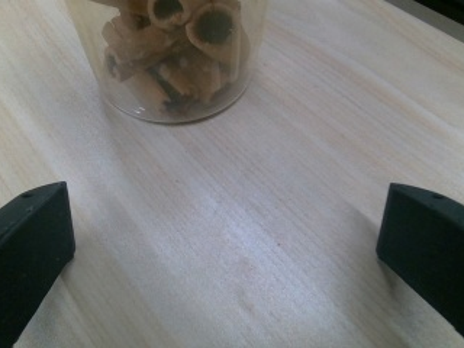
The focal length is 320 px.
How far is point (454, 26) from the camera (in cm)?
14.2
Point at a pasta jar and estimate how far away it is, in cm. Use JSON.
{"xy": [170, 48], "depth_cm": 9.4}
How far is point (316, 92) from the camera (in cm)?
12.5
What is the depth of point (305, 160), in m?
0.111
